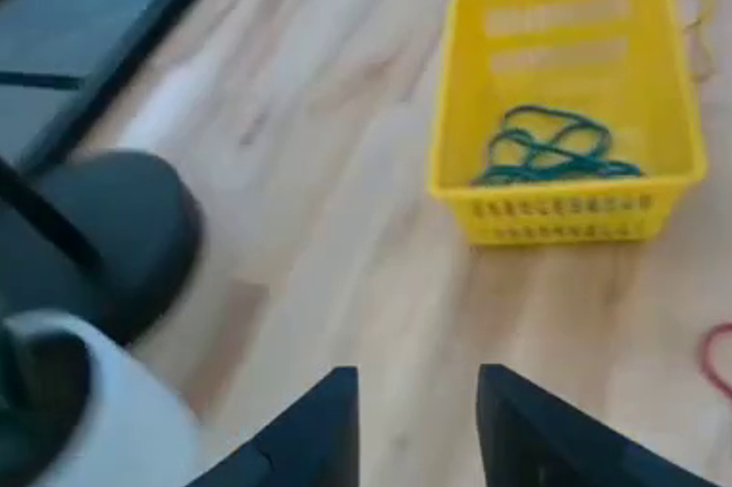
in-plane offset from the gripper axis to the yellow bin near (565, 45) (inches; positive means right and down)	(+4.1, -2.5)
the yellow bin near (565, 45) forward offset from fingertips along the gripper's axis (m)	0.291
